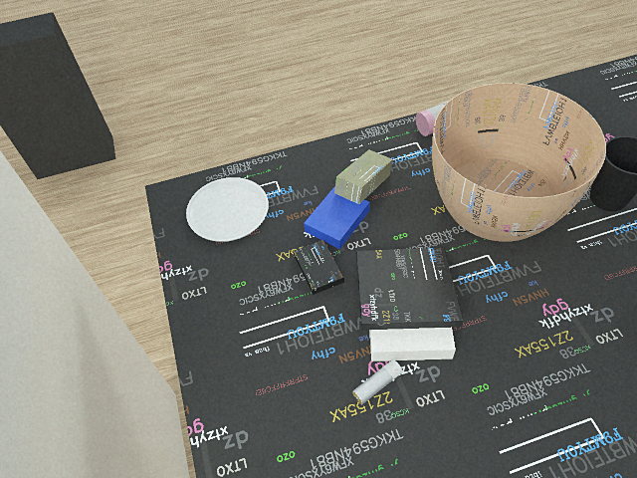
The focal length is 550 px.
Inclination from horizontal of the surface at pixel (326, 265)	0°
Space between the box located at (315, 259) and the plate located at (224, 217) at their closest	8.0cm
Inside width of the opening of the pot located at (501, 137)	23.7cm
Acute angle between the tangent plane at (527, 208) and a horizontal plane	87°
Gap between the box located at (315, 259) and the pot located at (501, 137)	19.2cm
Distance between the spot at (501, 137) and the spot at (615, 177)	19.3cm
